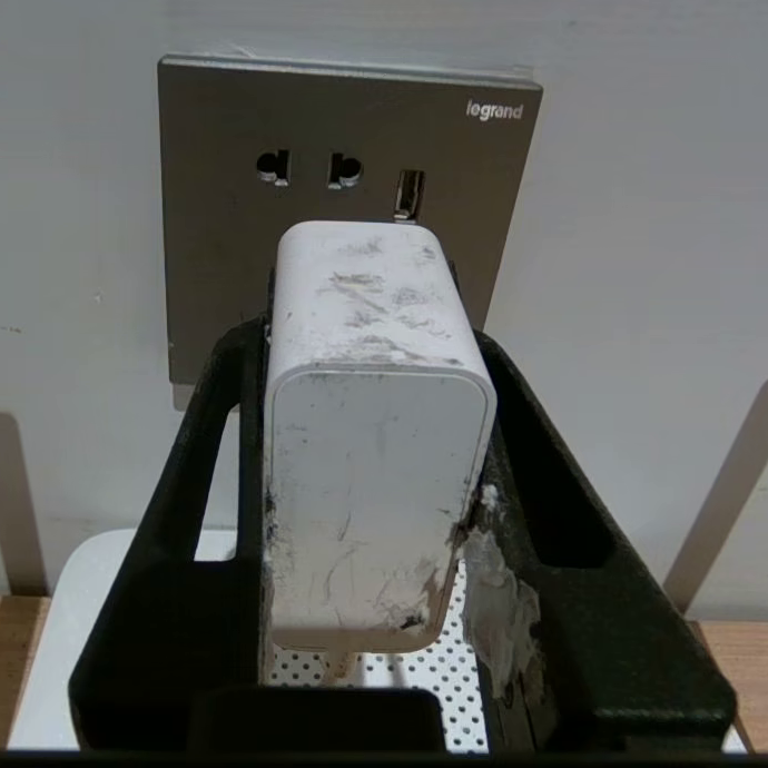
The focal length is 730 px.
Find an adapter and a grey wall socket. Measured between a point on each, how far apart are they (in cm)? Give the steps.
Adapter: at (373, 455), depth ≈ 10.0 cm
Grey wall socket: at (348, 145), depth ≈ 16.9 cm
Gap across the image ≈ 6.5 cm
Depth gap = 16.9 - 10.0 = 6.9 cm
Total distance = sqrt(gap across the image^2 + depth gap^2) = sqrt(6.5^2 + 6.9^2) = 9.5 cm
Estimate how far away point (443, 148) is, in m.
0.17
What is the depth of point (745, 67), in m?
0.17
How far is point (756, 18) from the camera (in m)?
0.16
